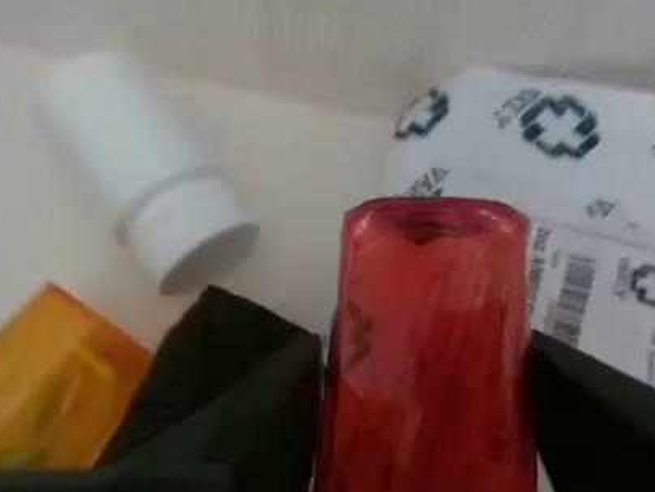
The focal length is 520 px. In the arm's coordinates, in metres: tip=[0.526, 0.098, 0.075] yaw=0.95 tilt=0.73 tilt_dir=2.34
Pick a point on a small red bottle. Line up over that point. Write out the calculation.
Small red bottle: at (423, 363)
Spot straight below the gripper: (415, 347)
Offset right in the picture ≈ -0.003 m
Offset up in the picture ≈ -0.007 m
Picture right, in the arm's axes = (cos(yaw), sin(yaw)) = (cos(0.95), sin(0.95)) = (0.582, 0.813)
Picture up, in the arm's axes = (-sin(yaw), cos(yaw)) = (-0.813, 0.582)
Move = offset right × picture right + offset up × picture up = -0.003 × (0.582, 0.813) + (-0.007) × (-0.813, 0.582) = (0.004, -0.007) m
Goal = tip + move = (0.526, 0.098) + (0.004, -0.007) = (0.530, 0.091) m
Length of the move = √(0.004² + (-0.007)²) = 0.008 m
Lined up before moving (within 0.02 m)? 0.008 < 0.02, so yes
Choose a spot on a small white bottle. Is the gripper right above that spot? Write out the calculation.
Small white bottle: at (146, 171)
Spot straight below the gripper: (415, 347)
Offset right in the picture ≈ -0.083 m
Offset up in the picture ≈ 0.081 m
Picture right, in the arm's axes = (cos(yaw), sin(yaw)) = (cos(0.95), sin(0.95)) = (0.582, 0.813)
Picture up, in the arm's axes = (-sin(yaw), cos(yaw)) = (-0.813, 0.582)
Move = offset right × picture right + offset up × picture up = -0.083 × (0.582, 0.813) + 0.081 × (-0.813, 0.582) = (-0.114, -0.020) m
Goal = tip + move = (0.526, 0.098) + (-0.114, -0.020) = (0.412, 0.078) m
Length of the move = √((-0.114)² + (-0.020)²) = 0.116 m
Lined up (within 0.02 m)? 0.116 ≥ 0.02, so no
